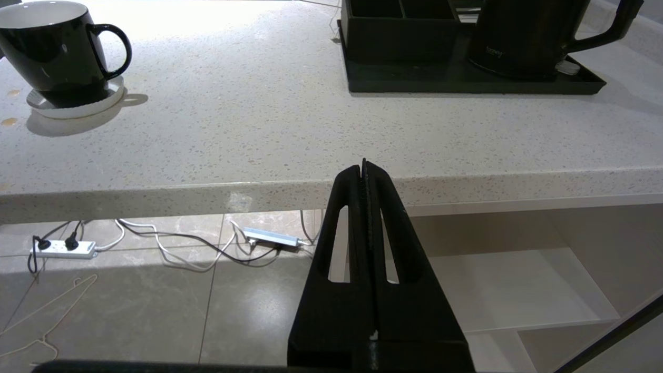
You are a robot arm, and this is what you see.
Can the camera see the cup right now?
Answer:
yes
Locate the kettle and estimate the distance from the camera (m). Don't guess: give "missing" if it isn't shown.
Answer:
<522, 37>, 0.444 meters
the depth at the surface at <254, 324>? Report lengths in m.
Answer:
The surface at <254, 324> sits about 1.118 meters away.
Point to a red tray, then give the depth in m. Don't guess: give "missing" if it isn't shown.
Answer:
missing
